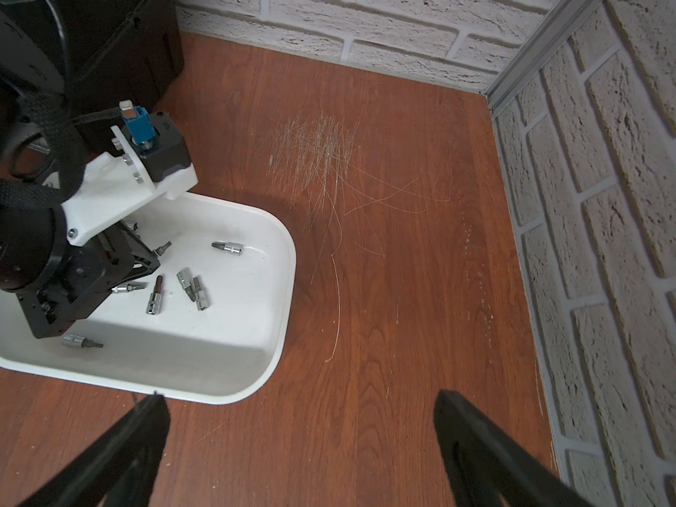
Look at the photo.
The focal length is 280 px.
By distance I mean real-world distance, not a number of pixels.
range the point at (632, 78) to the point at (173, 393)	558 mm
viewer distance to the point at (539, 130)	473 mm
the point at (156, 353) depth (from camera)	261 mm
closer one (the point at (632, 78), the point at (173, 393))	the point at (173, 393)
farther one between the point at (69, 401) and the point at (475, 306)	the point at (475, 306)
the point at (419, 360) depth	335 mm
